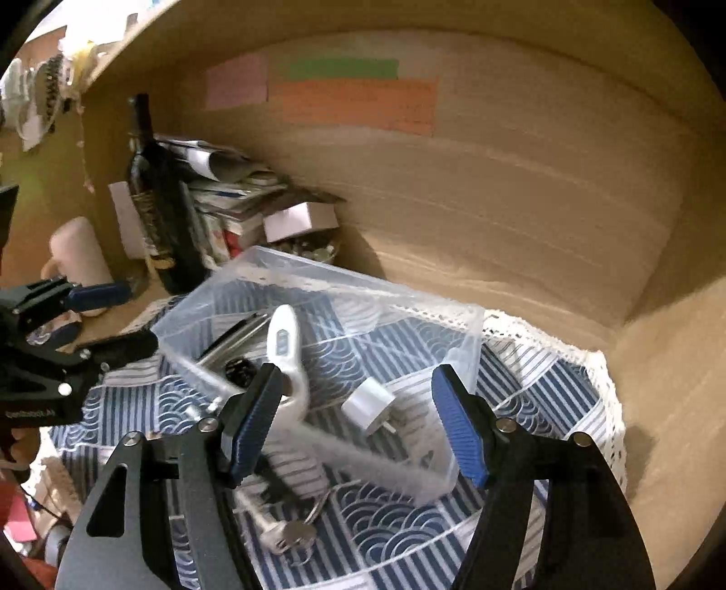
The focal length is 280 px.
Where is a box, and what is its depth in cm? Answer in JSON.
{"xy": [306, 218], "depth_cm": 31.5}
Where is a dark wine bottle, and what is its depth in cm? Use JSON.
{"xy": [154, 185], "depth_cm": 25.4}
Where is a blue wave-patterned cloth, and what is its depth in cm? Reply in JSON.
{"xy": [376, 539], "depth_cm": 14.8}
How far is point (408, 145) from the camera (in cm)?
27.9
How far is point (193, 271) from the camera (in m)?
0.353
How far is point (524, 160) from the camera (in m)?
0.228
